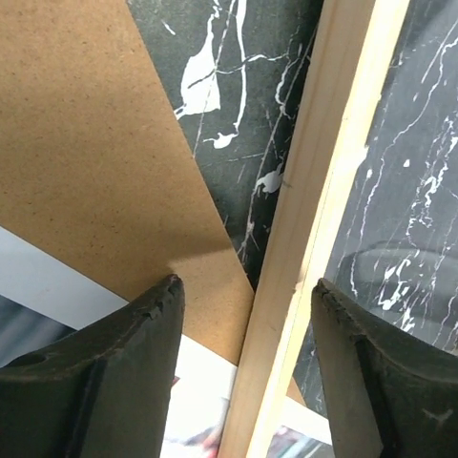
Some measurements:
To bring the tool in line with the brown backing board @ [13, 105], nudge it left.
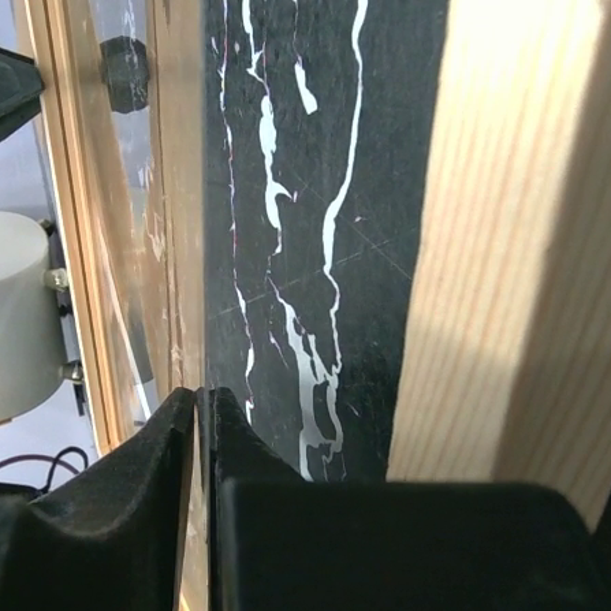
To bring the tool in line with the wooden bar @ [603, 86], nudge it right.
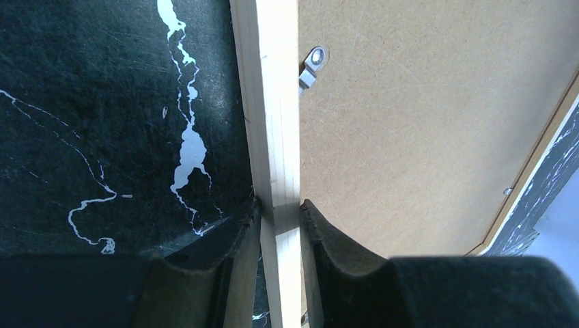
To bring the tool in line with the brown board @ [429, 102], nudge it right.
